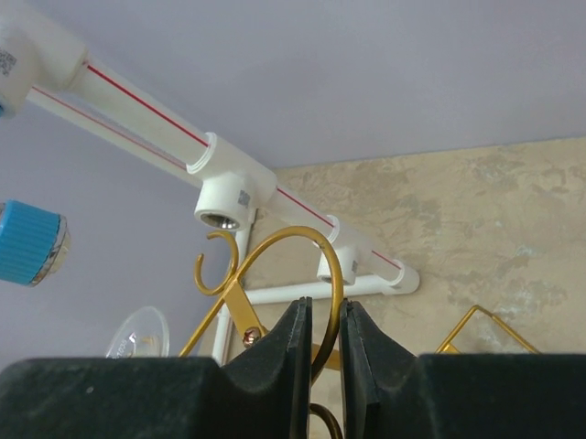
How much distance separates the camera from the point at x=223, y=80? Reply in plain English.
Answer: The depth is 58.5 cm.
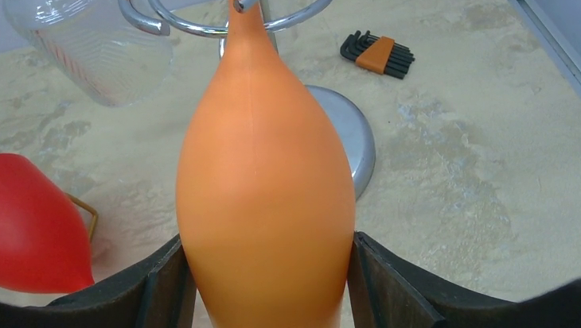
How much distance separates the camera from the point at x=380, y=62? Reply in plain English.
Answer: The depth is 36.8 cm.
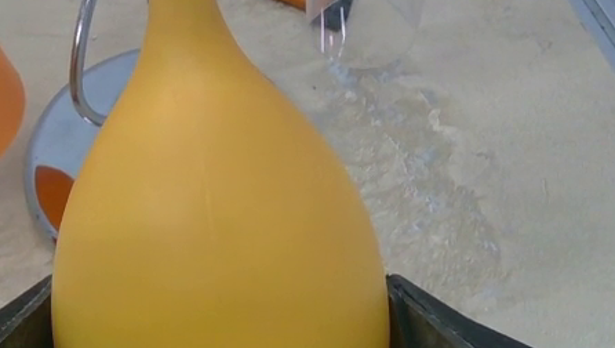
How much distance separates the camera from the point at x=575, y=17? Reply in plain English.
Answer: The depth is 38.5 cm.
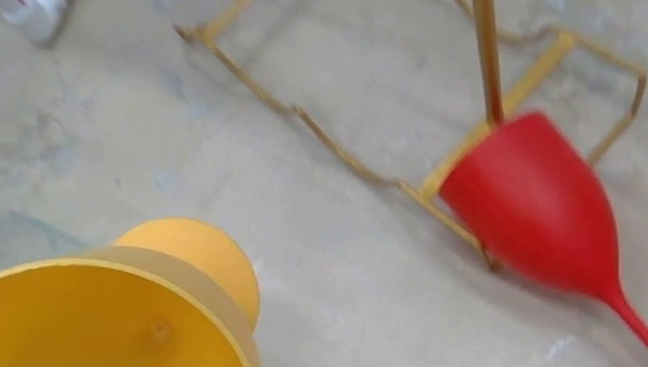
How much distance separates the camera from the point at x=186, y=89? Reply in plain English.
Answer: The depth is 58.2 cm.
